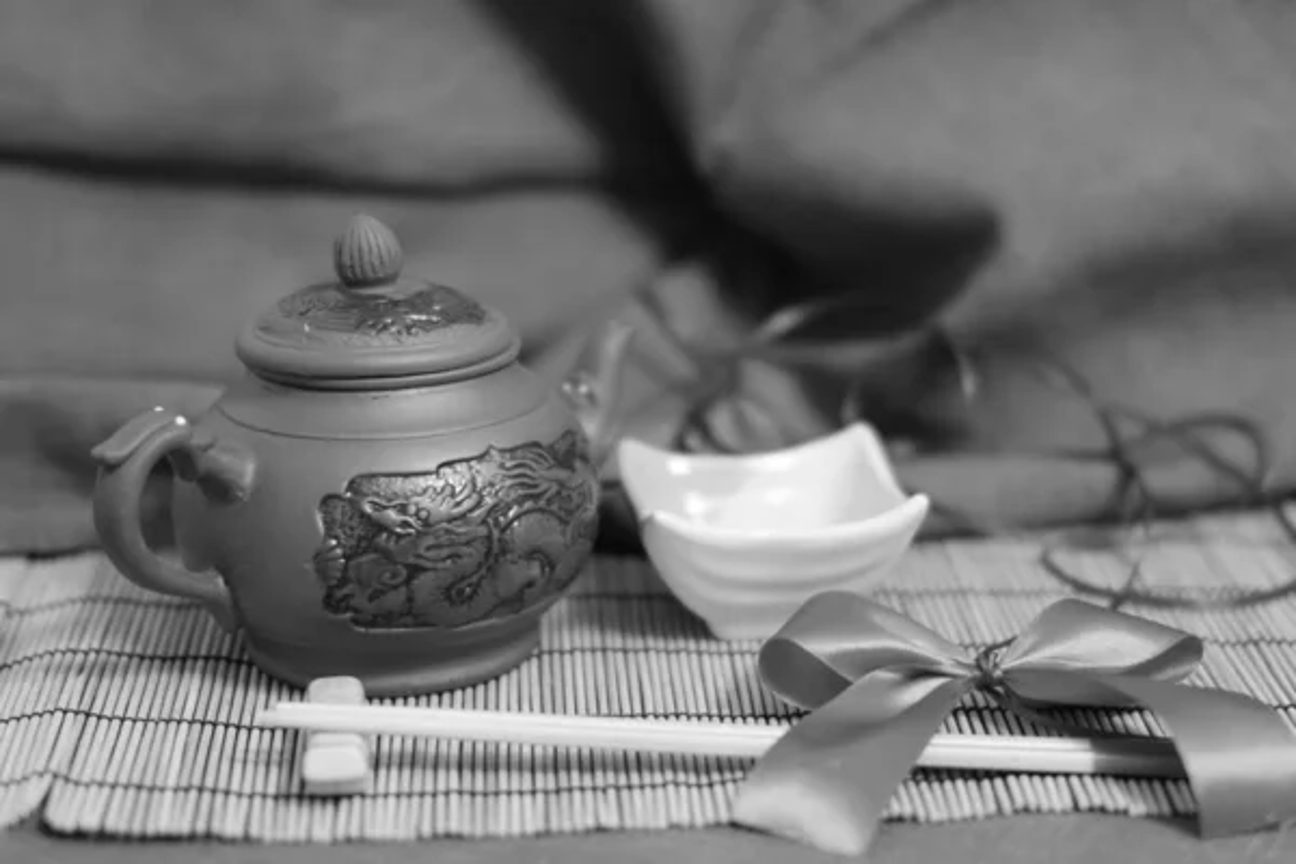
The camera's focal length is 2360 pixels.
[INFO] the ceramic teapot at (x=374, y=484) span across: 5 in.
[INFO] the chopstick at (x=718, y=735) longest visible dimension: 9 in.
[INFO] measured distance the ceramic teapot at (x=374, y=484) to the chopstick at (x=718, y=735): 4 in.
